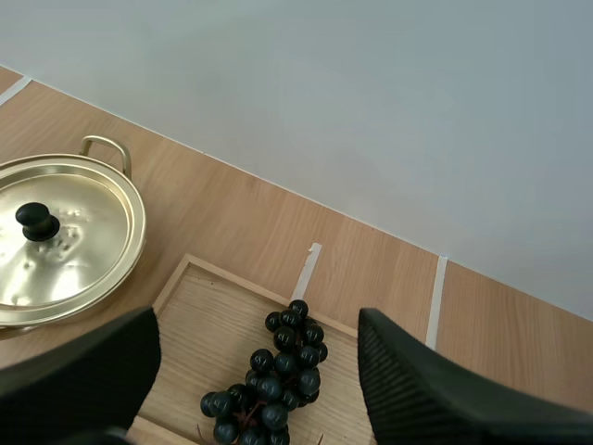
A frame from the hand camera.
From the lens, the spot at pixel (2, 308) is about 280 mm away.
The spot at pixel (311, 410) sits 347 mm from the camera.
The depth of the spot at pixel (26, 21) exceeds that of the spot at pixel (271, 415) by 119 mm.
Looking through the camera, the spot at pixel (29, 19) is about 402 mm away.
